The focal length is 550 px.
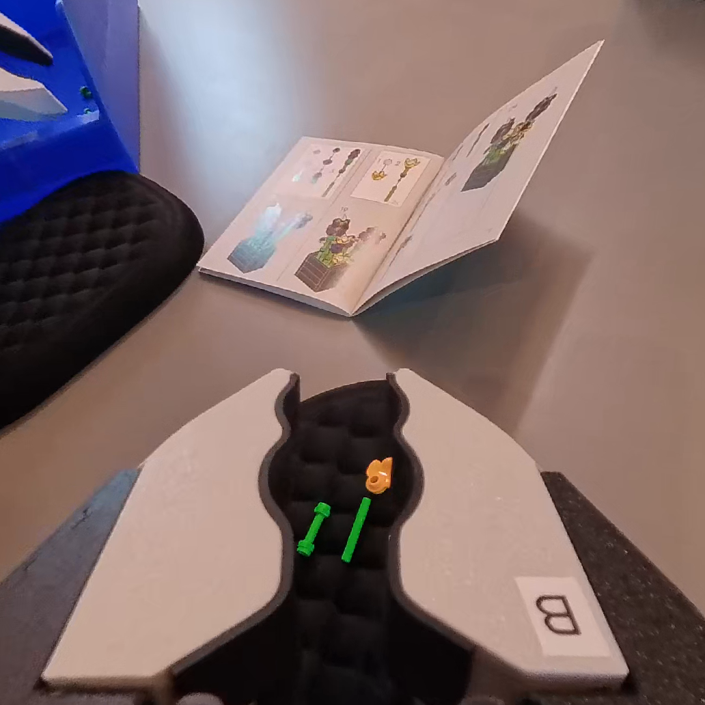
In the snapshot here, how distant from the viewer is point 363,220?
1.017 feet

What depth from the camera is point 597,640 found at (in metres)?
0.064

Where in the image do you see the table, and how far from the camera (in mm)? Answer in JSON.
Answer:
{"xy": [617, 113], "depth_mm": 326}

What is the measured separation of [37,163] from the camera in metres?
0.349

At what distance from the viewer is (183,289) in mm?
315

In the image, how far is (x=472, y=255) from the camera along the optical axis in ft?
0.939

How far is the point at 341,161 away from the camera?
0.346 m

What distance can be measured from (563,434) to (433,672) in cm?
17.1

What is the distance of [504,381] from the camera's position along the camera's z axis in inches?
9.43

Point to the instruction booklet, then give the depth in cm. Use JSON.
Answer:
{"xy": [354, 218], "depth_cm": 31.2}

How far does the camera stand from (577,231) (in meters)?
0.281

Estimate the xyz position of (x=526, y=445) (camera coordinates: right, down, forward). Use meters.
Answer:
(0.071, 0.039, 0.220)

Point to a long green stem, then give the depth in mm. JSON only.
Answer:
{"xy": [355, 529], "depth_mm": 188}

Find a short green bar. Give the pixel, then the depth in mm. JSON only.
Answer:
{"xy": [313, 529], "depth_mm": 191}

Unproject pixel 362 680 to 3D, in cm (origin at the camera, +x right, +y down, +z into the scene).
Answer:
(0.4, 10.5, 16.3)
